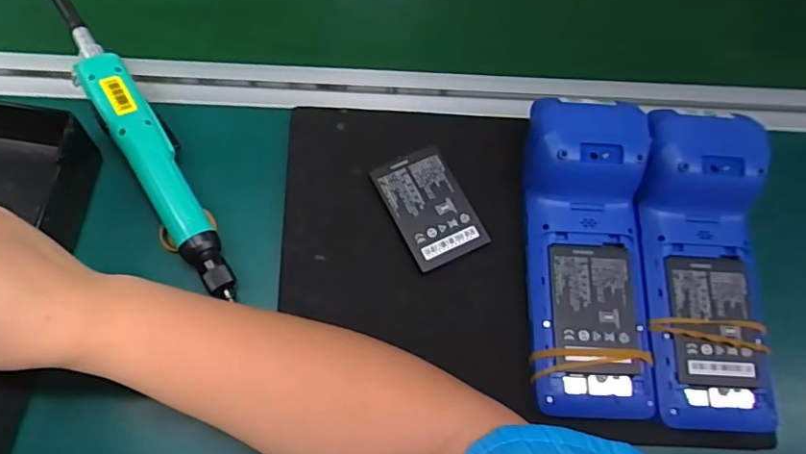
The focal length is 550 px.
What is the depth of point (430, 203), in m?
0.41
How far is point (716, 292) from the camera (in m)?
0.36
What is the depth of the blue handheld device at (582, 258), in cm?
37.7
